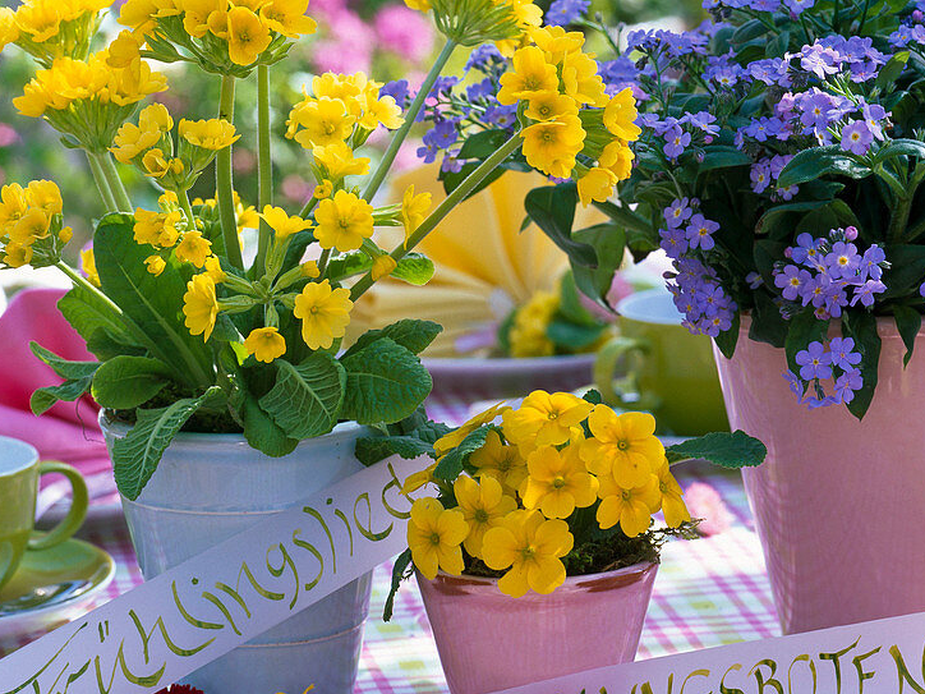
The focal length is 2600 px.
| object width the yellow folded napkin at pixel (470, 265) | 0.14 m |
| distance between the pink napkin at pixel (19, 373) and the yellow folded napkin at pixel (470, 265) | 0.32 m |
| the light blue metal pot at pixel (228, 509) depth (from camera) | 1.06 m |
| the green teacup at pixel (661, 367) width, estimated | 0.08 m |
| the light blue metal pot at pixel (228, 509) ↔ the green teacup at pixel (661, 367) distance | 0.35 m |
| front-most of the yellow folded napkin at pixel (470, 265), the pink napkin at pixel (19, 373) | the pink napkin |
| real distance the white plate at pixel (510, 372) to the pink ceramic flower pot at pixel (900, 474) | 0.42 m |
